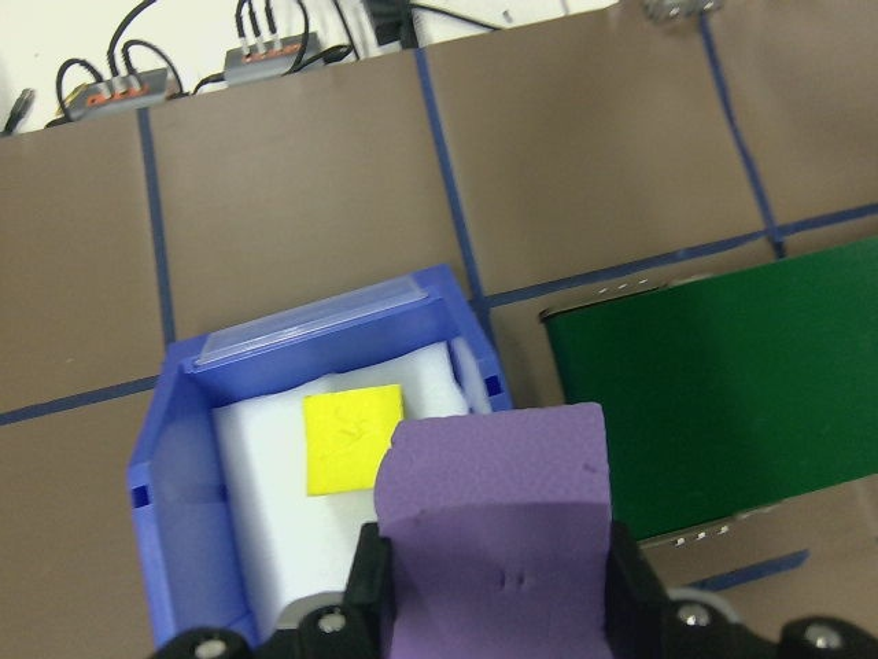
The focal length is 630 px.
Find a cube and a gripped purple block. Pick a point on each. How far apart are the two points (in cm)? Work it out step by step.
Cube: at (350, 437), depth ≈ 38.1 cm
Gripped purple block: at (497, 527), depth ≈ 13.7 cm
Gap across the image ≈ 7.1 cm
Depth gap = 38.1 − 13.7 = 24.4 cm
Total distance = √(gap across the image² + depth gap²) = √(7.1² + 24.4²) = 25.4 cm
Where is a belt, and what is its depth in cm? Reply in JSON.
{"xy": [714, 391], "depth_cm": 40.8}
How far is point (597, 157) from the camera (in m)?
0.529
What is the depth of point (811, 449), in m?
0.398
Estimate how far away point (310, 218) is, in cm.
51.9
